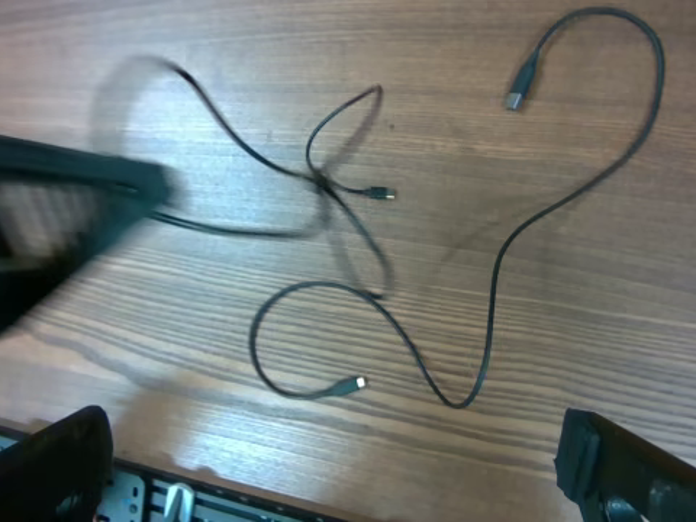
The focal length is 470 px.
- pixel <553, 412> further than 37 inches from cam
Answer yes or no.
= no
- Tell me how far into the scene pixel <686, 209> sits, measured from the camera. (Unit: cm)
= 37.4
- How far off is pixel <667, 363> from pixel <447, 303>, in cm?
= 17.9
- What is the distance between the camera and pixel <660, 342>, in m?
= 0.378
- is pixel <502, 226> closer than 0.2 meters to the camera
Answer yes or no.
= no
